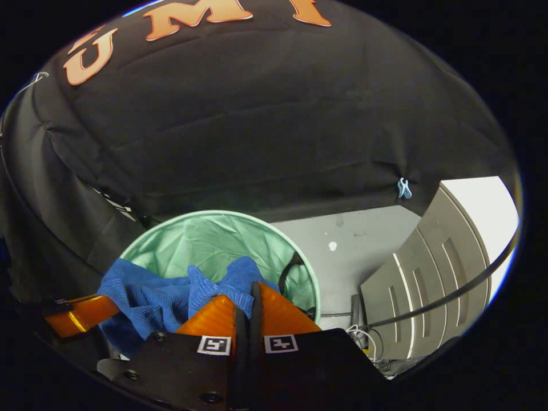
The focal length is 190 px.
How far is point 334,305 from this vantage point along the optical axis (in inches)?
27.40

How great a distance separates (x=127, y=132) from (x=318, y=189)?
96.8cm

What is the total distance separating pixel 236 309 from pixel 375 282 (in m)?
0.617

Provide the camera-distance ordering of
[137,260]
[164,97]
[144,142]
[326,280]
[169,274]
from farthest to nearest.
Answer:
[326,280], [144,142], [164,97], [169,274], [137,260]

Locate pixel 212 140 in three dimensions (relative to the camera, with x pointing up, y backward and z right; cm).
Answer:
(29.6, -65.0, -23.3)

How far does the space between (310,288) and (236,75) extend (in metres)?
0.702

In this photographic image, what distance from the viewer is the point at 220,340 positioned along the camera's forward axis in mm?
58

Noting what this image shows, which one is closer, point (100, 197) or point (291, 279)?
point (291, 279)

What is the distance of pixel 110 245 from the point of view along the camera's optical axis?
0.709 meters

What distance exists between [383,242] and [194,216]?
0.983 m

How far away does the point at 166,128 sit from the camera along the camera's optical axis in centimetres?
56.7

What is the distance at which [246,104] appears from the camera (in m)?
0.563

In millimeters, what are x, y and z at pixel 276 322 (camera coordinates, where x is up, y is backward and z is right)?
(-74, -83, 5)

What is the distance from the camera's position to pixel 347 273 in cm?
81.5

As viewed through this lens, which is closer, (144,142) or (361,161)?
(144,142)

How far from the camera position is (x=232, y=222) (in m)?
0.400

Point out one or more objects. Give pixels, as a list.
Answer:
- blue garment (163, 297)

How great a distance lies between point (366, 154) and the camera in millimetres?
826
